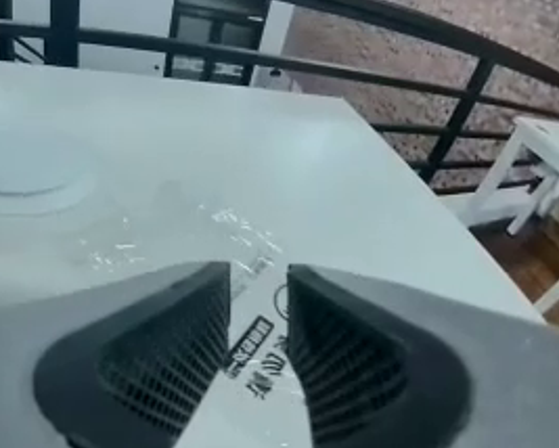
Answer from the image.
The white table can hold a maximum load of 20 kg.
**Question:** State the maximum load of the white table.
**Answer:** The white table's maximum load is 20 kg.

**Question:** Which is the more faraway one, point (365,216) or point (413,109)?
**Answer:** Point (413,109) is more distant.

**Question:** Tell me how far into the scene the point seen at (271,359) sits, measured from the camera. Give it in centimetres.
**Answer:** Around 24.6 cm.

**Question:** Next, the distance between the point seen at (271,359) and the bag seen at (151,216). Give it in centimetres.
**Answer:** Straight line: 16.4 cm.

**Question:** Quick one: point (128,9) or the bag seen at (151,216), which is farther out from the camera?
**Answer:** Point (128,9), it's more distant.

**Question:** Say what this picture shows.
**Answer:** Two dark, ribbed gripper fingers are held over a white surface with clear, shiny plastic that has black printing on it.

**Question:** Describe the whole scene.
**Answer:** A gripper with two dark, ribbed fingers reaches over a white tabletop, where there is shiny clear plastic with black printing between the fingers. Beyond the table is a dark railing with a speckled, brownish-pink surface behind it. A piece of white furniture with legs stands at the right edge.

